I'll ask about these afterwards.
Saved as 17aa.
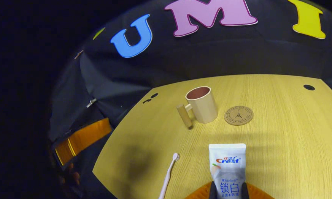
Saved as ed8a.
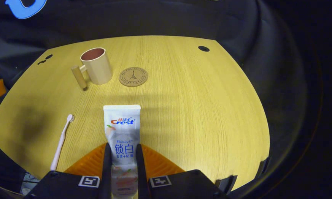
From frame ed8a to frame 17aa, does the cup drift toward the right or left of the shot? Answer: right
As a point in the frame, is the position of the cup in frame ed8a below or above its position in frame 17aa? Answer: above
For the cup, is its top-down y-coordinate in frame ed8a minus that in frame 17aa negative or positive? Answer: negative
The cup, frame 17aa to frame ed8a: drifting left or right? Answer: left
